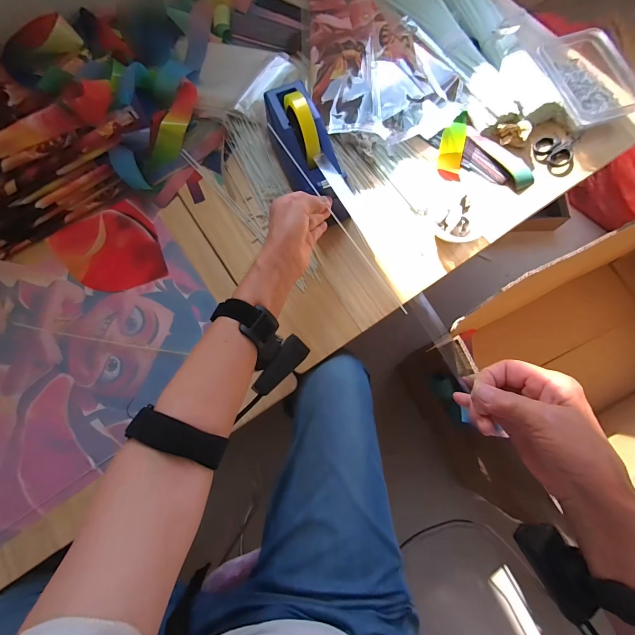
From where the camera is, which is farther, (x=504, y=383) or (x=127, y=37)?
(x=127, y=37)

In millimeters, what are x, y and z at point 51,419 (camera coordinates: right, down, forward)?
(-388, 149, 463)

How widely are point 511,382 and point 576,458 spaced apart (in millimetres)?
74

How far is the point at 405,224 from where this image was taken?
0.53m

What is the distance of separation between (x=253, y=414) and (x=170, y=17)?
29.77 inches

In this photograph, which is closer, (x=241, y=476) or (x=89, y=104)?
(x=89, y=104)

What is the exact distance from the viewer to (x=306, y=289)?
1.633 ft

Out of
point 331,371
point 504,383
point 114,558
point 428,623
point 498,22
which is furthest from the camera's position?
point 428,623

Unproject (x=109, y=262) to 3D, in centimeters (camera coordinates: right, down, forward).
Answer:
(-34.4, -9.1, 52.4)

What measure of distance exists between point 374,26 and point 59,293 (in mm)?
715

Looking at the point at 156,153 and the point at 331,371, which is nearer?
the point at 331,371

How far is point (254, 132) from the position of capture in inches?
22.36

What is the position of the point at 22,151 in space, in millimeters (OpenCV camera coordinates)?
(-437, -245, 470)

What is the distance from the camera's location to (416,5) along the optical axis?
602 mm

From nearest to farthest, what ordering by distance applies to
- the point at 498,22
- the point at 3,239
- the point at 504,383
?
the point at 504,383, the point at 3,239, the point at 498,22

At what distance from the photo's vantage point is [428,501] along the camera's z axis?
899mm

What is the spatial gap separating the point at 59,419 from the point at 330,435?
397 mm

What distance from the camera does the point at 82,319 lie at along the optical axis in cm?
50.8

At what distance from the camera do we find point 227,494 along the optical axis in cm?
84.3

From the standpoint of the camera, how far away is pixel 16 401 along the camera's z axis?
475 mm

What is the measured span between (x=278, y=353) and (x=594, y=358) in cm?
114.1

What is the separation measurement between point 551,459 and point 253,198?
1.696ft

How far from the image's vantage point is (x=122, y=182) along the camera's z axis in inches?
21.55
